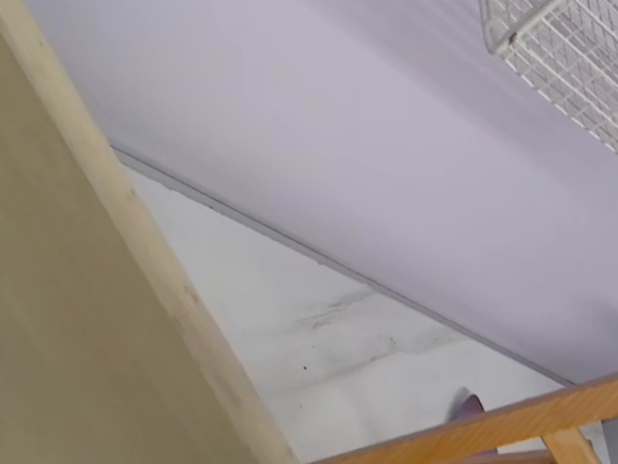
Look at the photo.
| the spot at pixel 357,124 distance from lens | 21.6 inches |
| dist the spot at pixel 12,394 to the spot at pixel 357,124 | 16.3 inches |
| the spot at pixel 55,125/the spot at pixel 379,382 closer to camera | the spot at pixel 55,125 |
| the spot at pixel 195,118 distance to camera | 21.2 inches |
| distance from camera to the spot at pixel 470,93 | 20.9 inches |
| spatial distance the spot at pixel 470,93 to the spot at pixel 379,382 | 10.4 inches |
